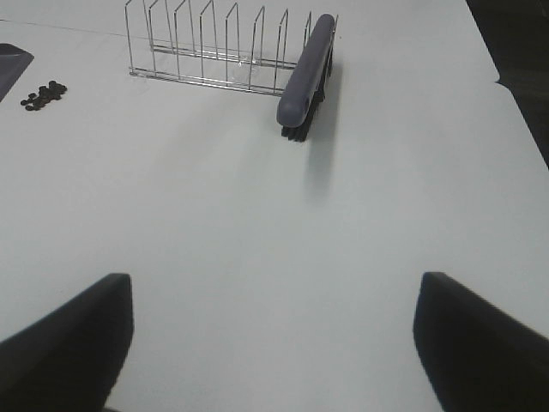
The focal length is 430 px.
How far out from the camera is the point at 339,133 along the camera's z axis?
0.58m

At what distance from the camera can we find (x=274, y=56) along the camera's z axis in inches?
28.24

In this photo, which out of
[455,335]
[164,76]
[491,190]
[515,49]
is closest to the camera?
[455,335]

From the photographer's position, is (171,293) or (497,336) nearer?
(497,336)

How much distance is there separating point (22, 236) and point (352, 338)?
33.4 centimetres

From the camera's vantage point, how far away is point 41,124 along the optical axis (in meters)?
0.55

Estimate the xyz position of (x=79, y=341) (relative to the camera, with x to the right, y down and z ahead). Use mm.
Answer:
(-40, 31, 89)

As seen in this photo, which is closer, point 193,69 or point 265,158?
point 265,158

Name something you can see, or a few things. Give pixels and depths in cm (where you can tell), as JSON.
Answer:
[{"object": "wire rack", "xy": [214, 46]}, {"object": "brush", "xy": [306, 73], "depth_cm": 45.8}]

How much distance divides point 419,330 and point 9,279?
1.308ft

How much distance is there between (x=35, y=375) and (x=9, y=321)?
36.0 cm

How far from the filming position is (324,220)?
474 millimetres

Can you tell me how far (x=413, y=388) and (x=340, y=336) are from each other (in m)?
0.07

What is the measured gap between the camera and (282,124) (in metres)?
0.41

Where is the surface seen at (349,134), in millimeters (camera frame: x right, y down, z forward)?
(102, -77, 584)

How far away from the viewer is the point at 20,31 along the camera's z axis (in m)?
0.71

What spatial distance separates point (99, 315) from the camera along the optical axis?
97 mm

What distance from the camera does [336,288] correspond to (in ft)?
1.36
